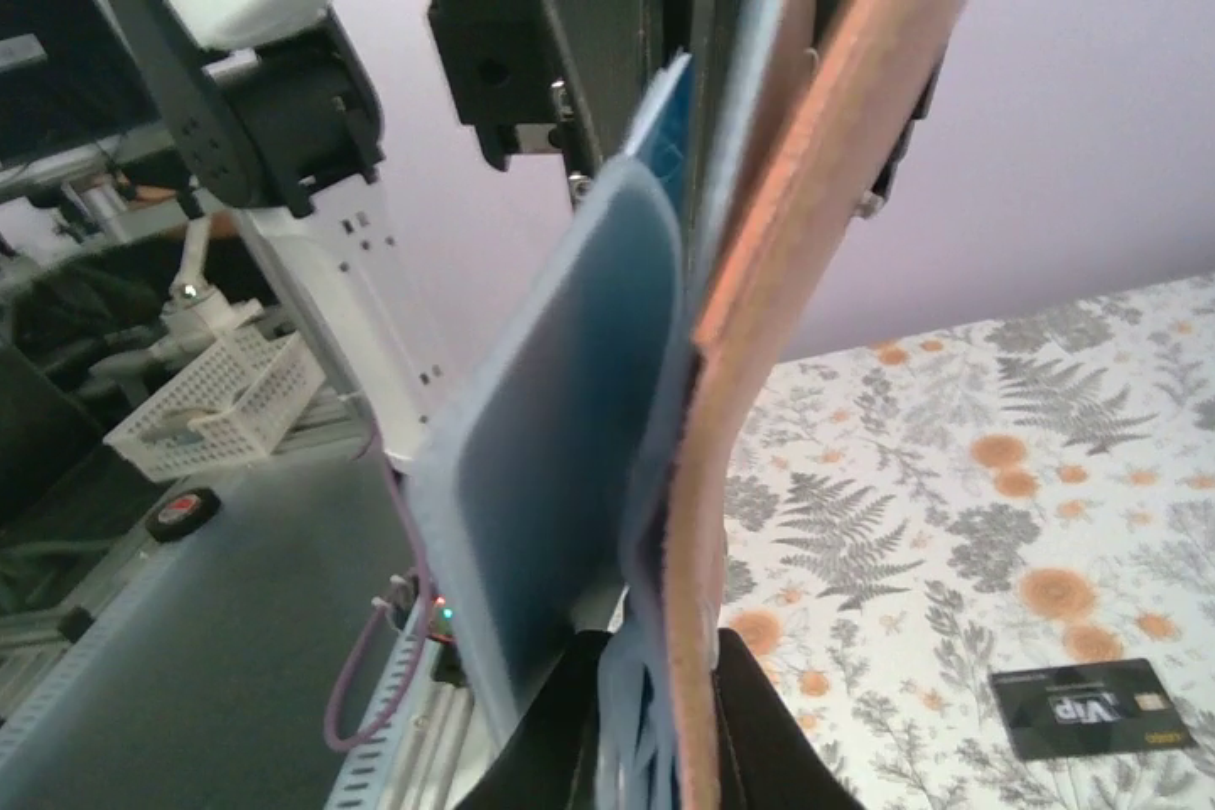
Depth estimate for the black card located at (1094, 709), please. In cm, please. 39
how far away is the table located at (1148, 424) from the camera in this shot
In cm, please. 55
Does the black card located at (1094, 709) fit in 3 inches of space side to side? yes
